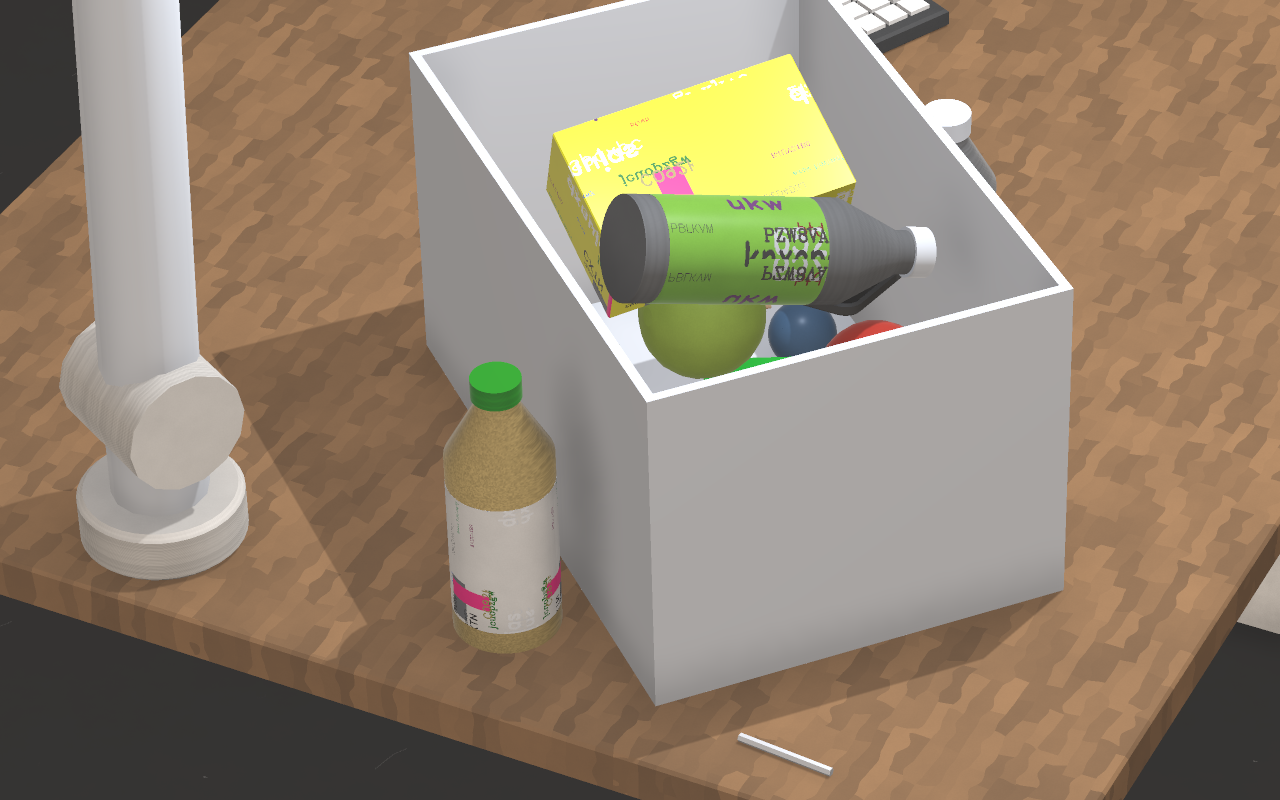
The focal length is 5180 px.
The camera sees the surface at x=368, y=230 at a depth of 336cm.
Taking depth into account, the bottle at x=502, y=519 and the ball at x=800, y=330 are 32cm apart.
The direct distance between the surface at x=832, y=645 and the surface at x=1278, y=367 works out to 39cm.
